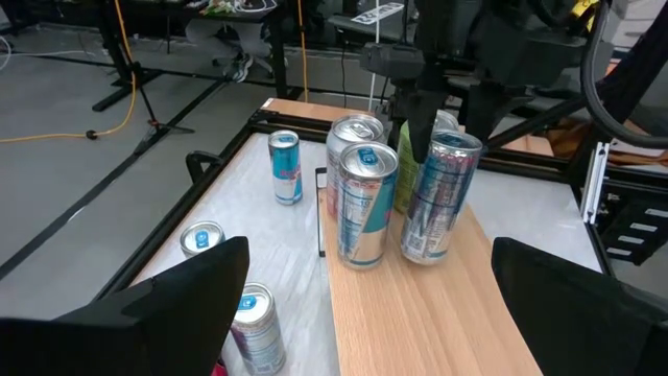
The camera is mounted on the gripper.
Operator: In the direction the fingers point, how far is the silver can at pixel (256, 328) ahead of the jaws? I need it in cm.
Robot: The silver can at pixel (256, 328) is 17.8 cm ahead.
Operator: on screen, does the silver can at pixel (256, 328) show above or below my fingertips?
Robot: The silver can at pixel (256, 328) appears below the fingertips in the photo.
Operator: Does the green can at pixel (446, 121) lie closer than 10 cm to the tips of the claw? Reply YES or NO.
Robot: NO
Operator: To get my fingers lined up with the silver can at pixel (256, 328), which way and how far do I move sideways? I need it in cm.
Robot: It comes to 9.3 cm to the left.
